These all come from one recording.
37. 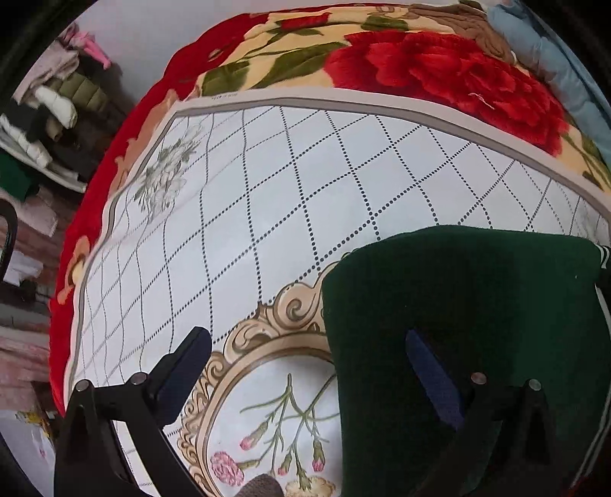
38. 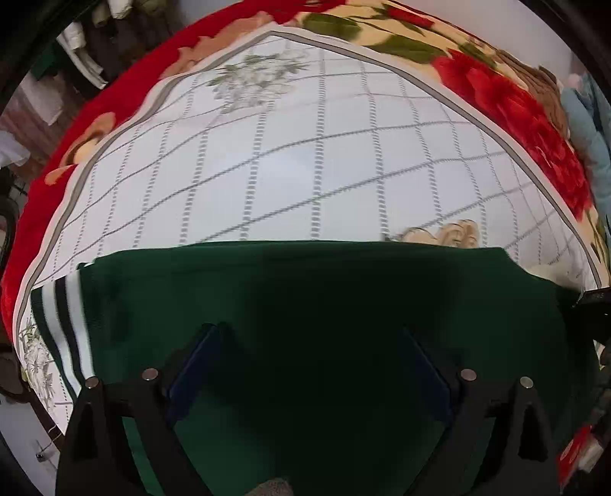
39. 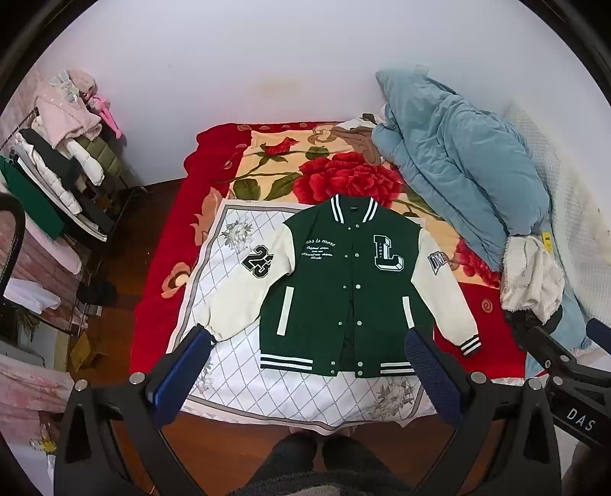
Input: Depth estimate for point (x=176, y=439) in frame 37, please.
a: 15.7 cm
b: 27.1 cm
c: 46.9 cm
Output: a
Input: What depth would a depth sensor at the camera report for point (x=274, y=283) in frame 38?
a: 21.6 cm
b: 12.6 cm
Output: b
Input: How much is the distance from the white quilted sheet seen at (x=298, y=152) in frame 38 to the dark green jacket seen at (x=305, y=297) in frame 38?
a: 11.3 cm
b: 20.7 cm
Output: a
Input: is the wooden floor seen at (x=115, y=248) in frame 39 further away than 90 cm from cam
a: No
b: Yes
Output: b
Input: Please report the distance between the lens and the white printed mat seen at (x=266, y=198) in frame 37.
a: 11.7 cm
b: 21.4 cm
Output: b
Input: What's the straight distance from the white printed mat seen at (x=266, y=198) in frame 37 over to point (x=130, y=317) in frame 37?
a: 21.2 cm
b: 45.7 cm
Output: a
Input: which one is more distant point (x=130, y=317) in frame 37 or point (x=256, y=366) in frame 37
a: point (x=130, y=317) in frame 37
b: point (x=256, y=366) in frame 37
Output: a
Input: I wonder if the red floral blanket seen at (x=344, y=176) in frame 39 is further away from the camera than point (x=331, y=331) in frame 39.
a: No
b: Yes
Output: b
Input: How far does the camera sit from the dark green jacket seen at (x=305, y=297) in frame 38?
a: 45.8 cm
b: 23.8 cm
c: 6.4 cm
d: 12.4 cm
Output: d
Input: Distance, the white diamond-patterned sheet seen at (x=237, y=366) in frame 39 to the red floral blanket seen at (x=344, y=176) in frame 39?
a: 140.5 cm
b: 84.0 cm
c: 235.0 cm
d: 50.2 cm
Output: b
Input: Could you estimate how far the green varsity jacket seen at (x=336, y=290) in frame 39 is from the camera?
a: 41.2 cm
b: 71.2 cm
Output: b
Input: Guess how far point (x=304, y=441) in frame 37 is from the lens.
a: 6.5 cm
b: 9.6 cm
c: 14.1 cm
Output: c
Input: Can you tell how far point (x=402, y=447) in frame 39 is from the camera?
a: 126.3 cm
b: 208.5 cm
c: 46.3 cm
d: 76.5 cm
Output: d
